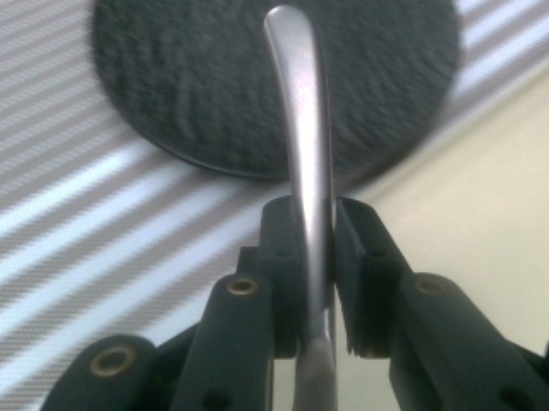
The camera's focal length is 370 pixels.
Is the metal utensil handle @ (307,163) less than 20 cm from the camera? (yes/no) yes
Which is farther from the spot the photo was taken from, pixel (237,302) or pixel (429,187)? pixel (429,187)
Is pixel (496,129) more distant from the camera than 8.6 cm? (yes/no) yes
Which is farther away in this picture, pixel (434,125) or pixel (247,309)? pixel (434,125)
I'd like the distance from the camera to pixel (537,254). 18.7 cm
